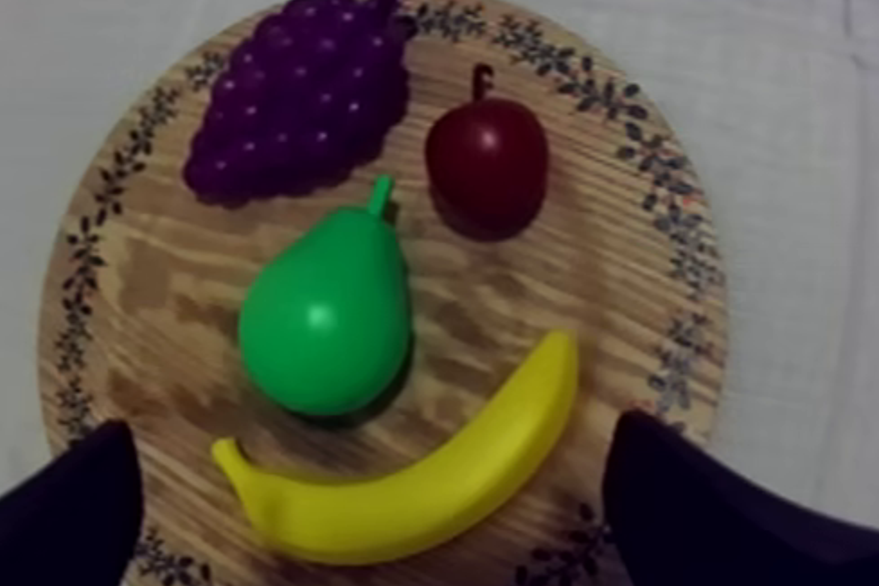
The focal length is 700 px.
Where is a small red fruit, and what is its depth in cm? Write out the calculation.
Location: (486, 157)
Opposite edges: (435, 121), (543, 198)
Size in the image = sqrt((543 - 435)**2 + (198 - 121)**2) = 133 px
Physical size ~ 5.4 cm
Distance = focal length * physical size / size in the image = 700 * 5.4 / 133 = 28.4 cm
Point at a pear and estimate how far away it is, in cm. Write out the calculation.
Location: (326, 315)
Opposite edges: (311, 227), (337, 413)
Size in the image = sqrt((337 - 311)**2 + (413 - 227)**2) = 188 px
Physical size ~ 7.2 cm
Distance = focal length * physical size / size in the image = 700 * 7.2 / 188 = 26.8 cm
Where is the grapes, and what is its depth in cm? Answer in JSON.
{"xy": [302, 90], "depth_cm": 28.3}
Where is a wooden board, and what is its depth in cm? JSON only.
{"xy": [148, 315], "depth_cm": 33.4}
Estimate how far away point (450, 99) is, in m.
0.313
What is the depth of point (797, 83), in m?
0.272
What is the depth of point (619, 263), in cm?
27.6
